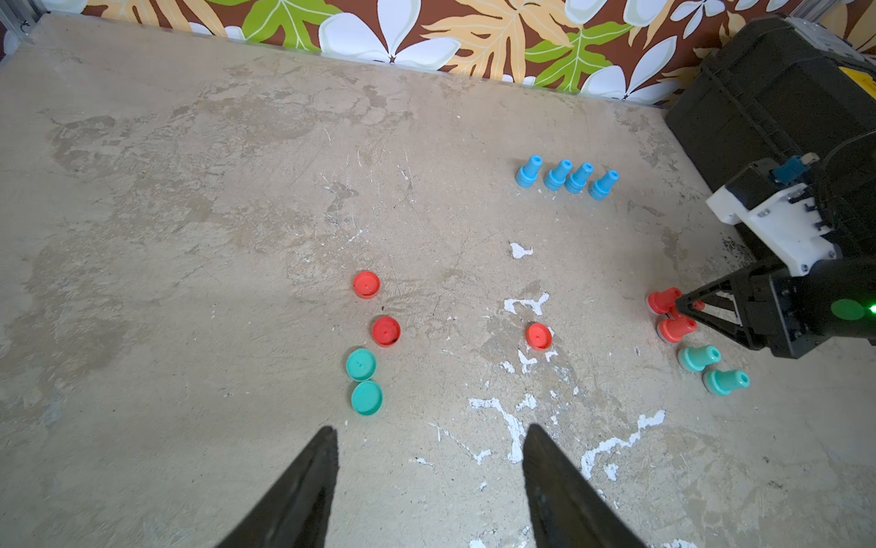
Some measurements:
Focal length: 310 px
Which way should I jog the tool to line it up with the small red cap seen at x=539, y=337, left or right? Answer: Hmm, right.
How much does the wrist need to advance for the fingertips to be even with the red round cap seen at x=388, y=329 (m)? Answer: Estimated 0.174 m.
In the direction the gripper is pointing, how far off is the small red cap seen at x=539, y=337 (m)? Answer: 0.200 m along the approach axis.
Would you say the red round cap seen at x=388, y=329 is left or right of the gripper? Answer: Going by the photo, left.
